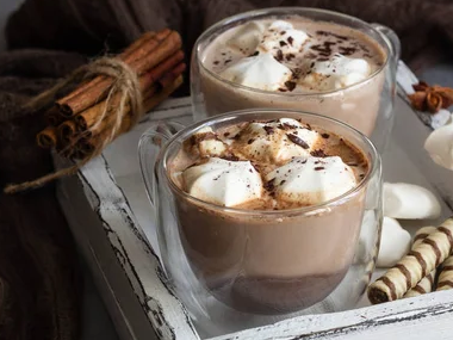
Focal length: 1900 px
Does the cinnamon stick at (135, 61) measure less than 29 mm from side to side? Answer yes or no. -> yes
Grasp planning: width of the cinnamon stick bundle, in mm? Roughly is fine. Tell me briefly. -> It's about 38 mm across.
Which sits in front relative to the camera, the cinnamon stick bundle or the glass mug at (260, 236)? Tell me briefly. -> That would be the glass mug.
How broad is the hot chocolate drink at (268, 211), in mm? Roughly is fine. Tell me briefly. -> Best guess: 85 mm.
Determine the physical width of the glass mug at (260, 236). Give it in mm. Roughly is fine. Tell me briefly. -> Approximately 96 mm.
